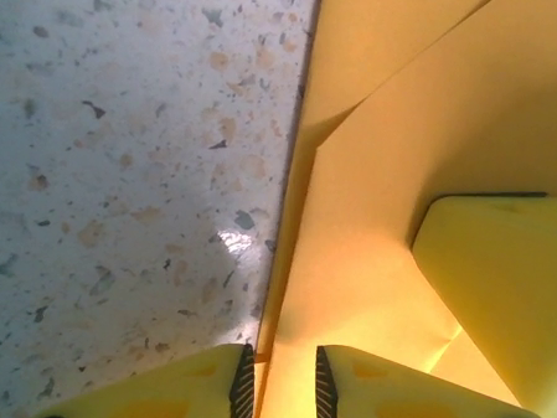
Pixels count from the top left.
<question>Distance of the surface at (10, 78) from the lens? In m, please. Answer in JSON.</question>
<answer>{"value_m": 0.060}</answer>
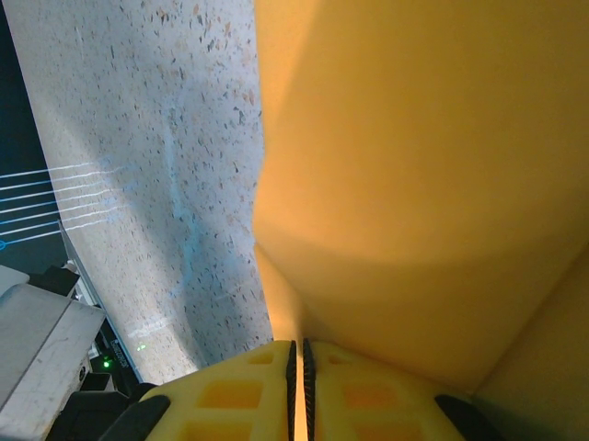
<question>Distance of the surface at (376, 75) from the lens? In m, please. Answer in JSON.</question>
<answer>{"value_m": 0.060}</answer>
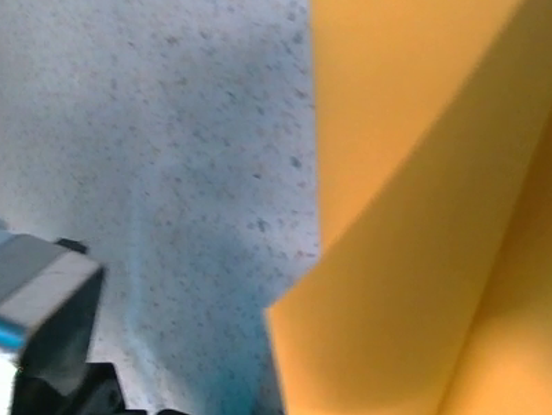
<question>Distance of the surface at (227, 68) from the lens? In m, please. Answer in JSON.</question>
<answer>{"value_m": 0.190}</answer>
